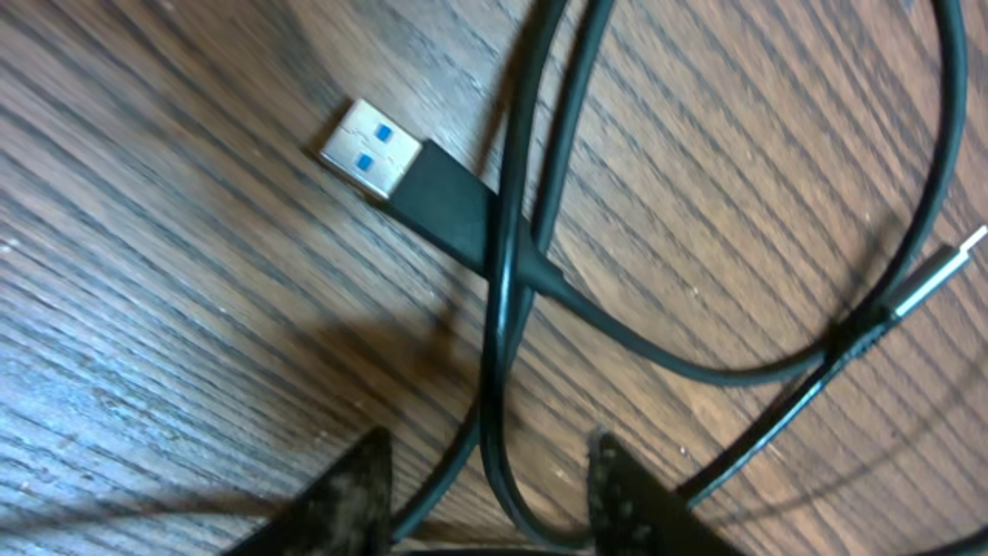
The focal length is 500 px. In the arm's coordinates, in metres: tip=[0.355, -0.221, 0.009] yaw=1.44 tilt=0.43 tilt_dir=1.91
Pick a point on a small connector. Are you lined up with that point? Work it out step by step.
Small connector: at (372, 149)
Where the gripper would land: (465, 417)
Gap right in the picture: about -0.017 m
Gap up in the picture: about 0.056 m
Picture right, in the arm's axes = (cos(yaw), sin(yaw)) = (cos(1.44), sin(1.44)) = (0.130, 0.991)
Picture up, in the arm's axes = (-sin(yaw), cos(yaw)) = (-0.991, 0.130)
Move = gap right * picture right + gap up * picture up = -0.017 * (0.130, 0.991) + 0.056 * (-0.991, 0.130) = (-0.058, -0.010) m
Target = tip + move = (0.355, -0.221) + (-0.058, -0.010) = (0.297, -0.231) m
Length of the move = sqrt((-0.058)^2 + (-0.010)^2) = 0.059 m
Lined up (within 0.02 m)? 0.059 >= 0.02, so no
